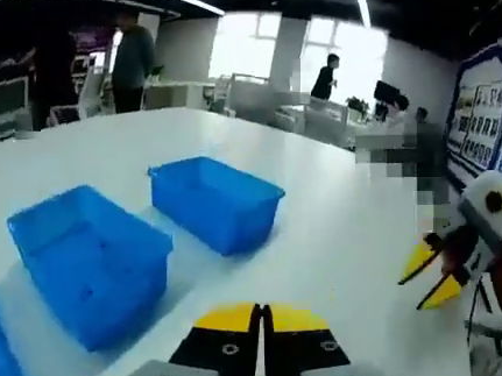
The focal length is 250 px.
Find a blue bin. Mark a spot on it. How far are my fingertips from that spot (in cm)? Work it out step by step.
Where the fingertips would meet: at (248, 288), depth ≈ 12.4 cm
Blue bin: at (227, 215), depth ≈ 26.2 cm
Ahead = object depth − fingertip depth = 26.2 − 12.4 = 13.8 cm
Right of the fingertips ≈ -2.5 cm
Down from the fingertips ≈ -2.6 cm
Distance = √(ahead² + right² + down²) = √(13.8² + (-2.5)² + (-2.6)²) = 14.3 cm
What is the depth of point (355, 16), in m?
3.333
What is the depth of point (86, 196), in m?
0.254
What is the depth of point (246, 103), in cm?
215.4
